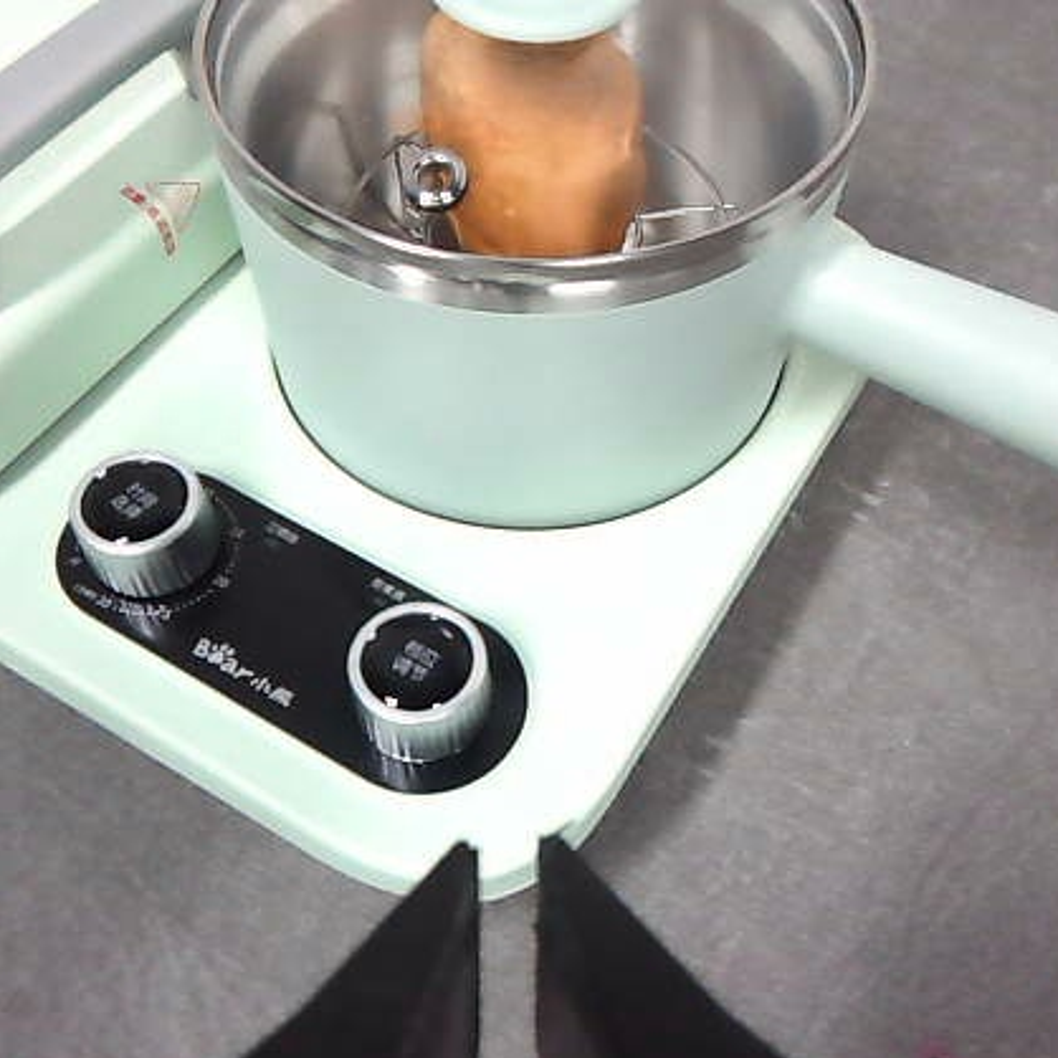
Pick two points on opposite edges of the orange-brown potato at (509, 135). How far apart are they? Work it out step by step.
Physical span ≈ 5.1 cm
Opposite edges: (429, 135), (641, 135)
Apparent span = 641 - 429 = 212 px
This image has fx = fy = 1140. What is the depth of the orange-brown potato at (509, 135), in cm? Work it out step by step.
Depth = focal length · physical span / apparent span = 1140 · 5.1 / 212 = 27.4 cm
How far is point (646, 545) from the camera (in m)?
0.31
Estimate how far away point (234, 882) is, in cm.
31.6
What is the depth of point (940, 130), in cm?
48.6
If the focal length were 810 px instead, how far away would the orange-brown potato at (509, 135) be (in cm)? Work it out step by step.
Depth = focal length · physical span / apparent span = 810 · 5.1 / 212 = 19.5 cm
